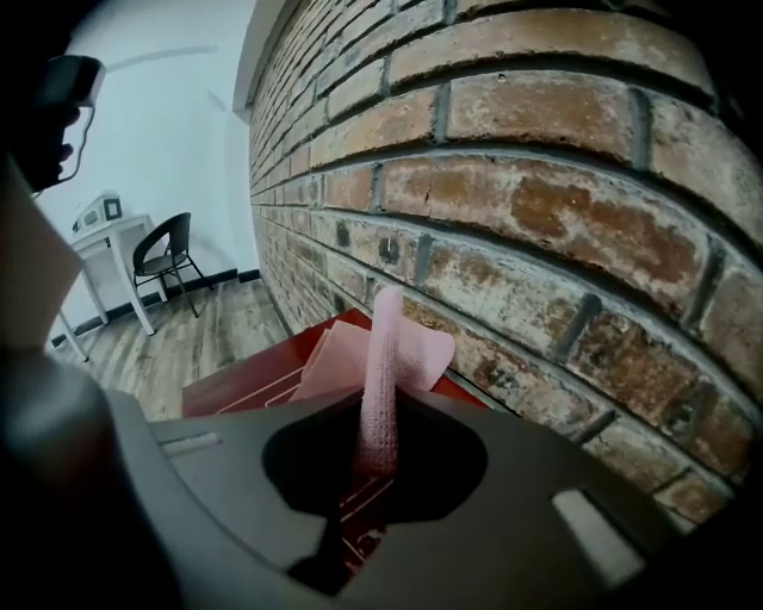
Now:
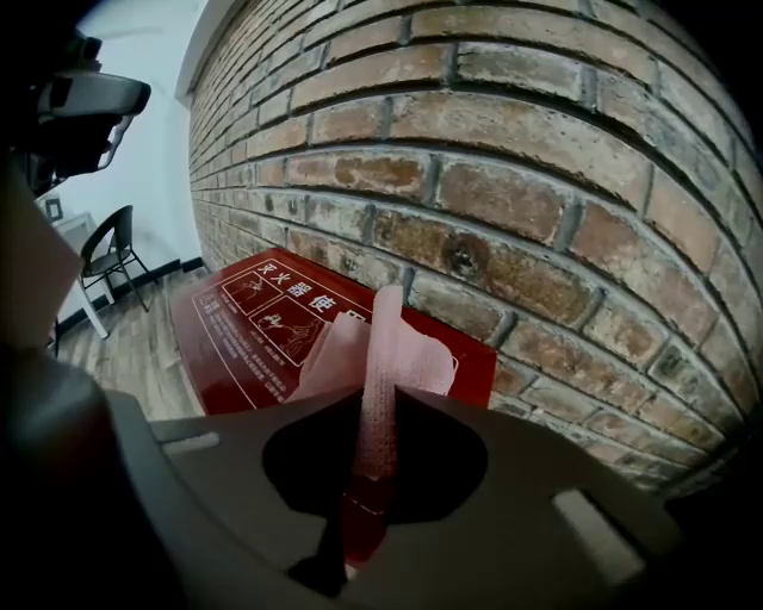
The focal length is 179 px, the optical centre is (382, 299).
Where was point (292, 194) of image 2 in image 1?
[390, 229]
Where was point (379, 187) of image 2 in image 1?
[623, 270]
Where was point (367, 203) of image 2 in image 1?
[589, 293]
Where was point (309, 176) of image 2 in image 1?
[435, 201]
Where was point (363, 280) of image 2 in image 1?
[517, 407]
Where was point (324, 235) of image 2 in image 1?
[456, 317]
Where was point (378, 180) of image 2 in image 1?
[624, 255]
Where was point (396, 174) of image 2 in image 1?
[658, 257]
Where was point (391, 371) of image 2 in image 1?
moved
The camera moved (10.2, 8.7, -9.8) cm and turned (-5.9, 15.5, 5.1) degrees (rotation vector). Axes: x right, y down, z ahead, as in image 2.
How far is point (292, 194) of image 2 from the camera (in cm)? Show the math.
Match in image 1: (390, 229)
Lens distortion: too large to triangulate
Estimated depth ≈ 24.5 cm
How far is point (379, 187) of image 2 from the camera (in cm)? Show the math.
Match in image 1: (623, 270)
Lens distortion: too large to triangulate
Estimated depth ≈ 17.0 cm
